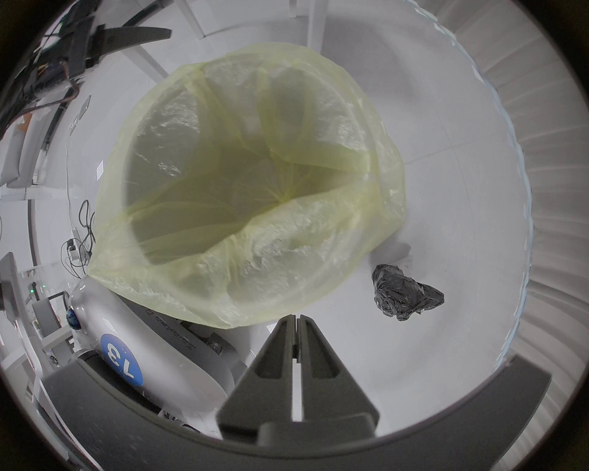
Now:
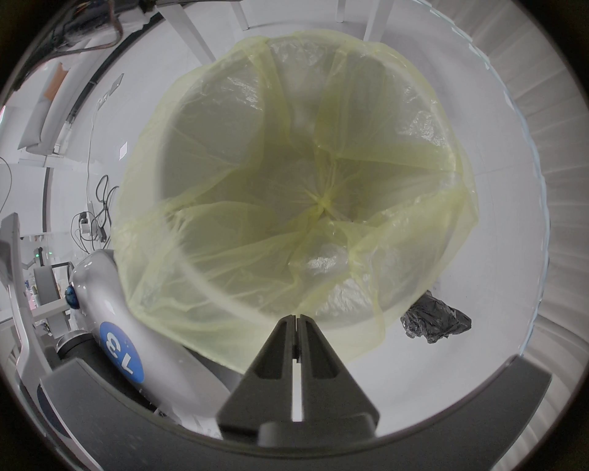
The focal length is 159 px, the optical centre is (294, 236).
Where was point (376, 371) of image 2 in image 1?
[366, 352]
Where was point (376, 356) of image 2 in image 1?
[362, 337]
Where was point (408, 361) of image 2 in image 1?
[396, 339]
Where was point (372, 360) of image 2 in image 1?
[359, 342]
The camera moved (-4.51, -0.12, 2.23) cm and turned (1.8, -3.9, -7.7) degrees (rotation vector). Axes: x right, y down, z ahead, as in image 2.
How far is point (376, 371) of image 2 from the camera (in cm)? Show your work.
In image 1: (366, 352)
Lens distortion: too large to triangulate
Depth ~ 34.2 cm
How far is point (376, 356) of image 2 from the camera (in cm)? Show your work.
In image 1: (362, 337)
Lens distortion: too large to triangulate
Depth ~ 33.6 cm
